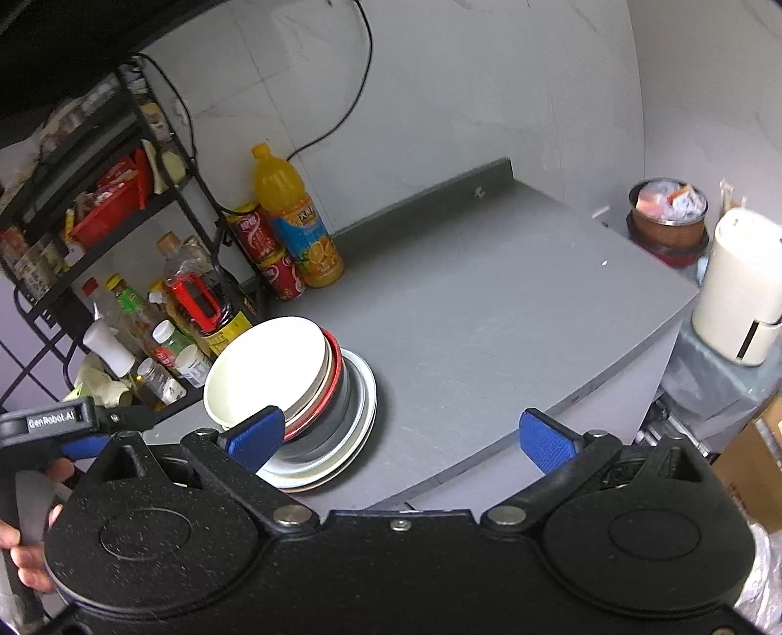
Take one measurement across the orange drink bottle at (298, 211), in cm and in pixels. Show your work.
Actual span ≈ 8.1 cm
Endpoints: (271, 226), (314, 204)
Span in the image = sqrt((314 - 271)^2 + (226 - 204)^2) = 48 px
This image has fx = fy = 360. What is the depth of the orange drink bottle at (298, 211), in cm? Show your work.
Depth = focal length * actual span / span in the image = 360 * 8.1 / 48 = 60.8 cm
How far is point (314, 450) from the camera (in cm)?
35.3
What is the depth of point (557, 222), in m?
0.59
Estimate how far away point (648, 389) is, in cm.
51.7
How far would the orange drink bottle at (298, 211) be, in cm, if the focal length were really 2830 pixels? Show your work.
Depth = focal length * actual span / span in the image = 2830 * 8.1 / 48 = 477.6 cm
